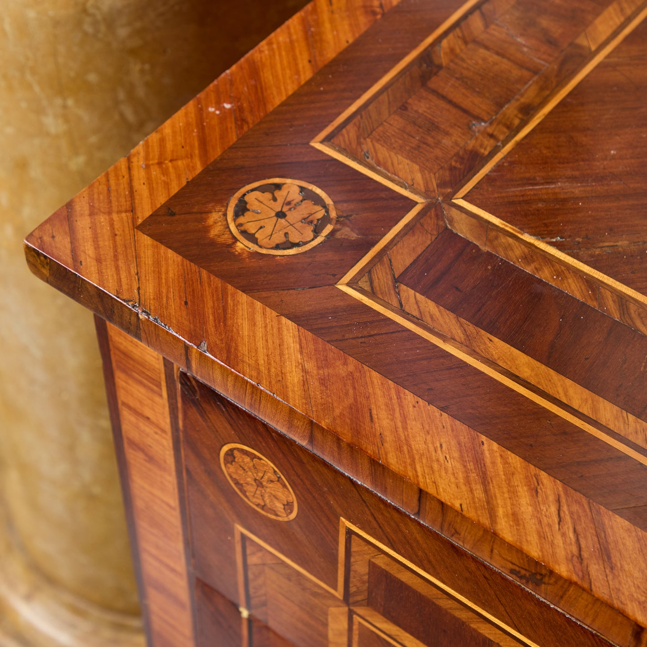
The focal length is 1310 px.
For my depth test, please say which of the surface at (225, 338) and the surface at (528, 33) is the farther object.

surface at (528, 33)

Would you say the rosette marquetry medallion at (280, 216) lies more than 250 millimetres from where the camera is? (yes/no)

yes

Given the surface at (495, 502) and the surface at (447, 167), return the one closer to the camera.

surface at (495, 502)

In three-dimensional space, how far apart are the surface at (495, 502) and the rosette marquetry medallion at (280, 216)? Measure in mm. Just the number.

164

